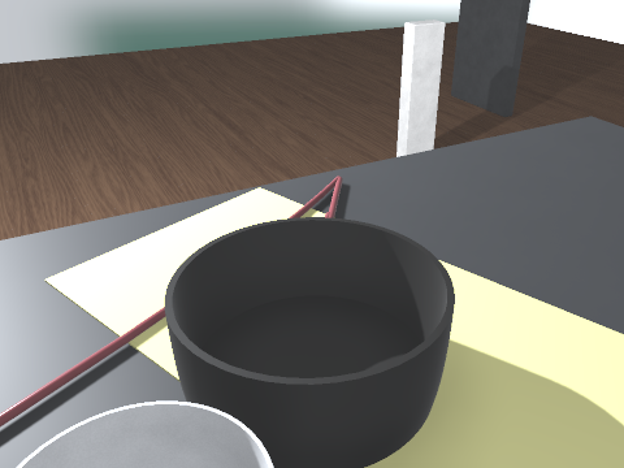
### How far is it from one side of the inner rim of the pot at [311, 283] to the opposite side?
14.7 cm

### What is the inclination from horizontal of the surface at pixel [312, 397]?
90°

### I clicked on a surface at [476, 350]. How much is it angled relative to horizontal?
0°

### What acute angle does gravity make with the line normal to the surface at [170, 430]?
89°

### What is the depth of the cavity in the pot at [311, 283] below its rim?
5.8 cm

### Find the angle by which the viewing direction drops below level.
29°

